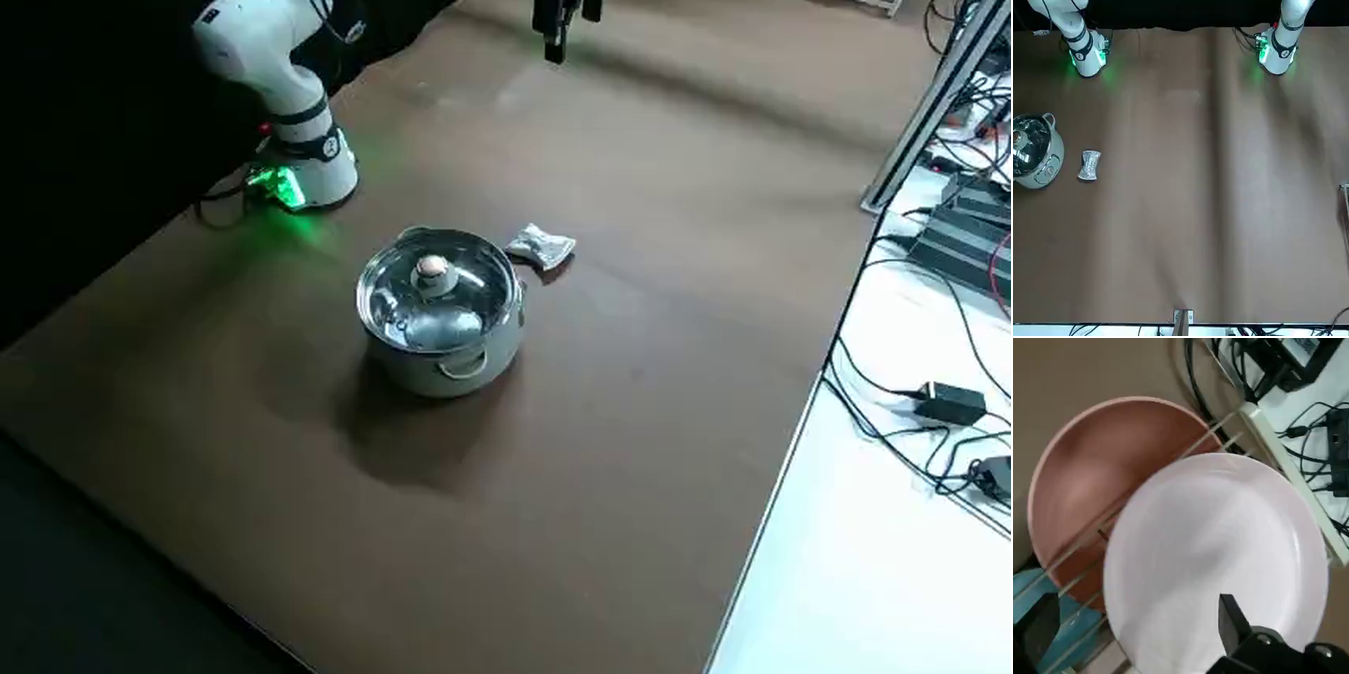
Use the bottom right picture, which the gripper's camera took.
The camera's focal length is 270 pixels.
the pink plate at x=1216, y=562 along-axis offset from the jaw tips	2.5 in
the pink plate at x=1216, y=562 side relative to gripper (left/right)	right
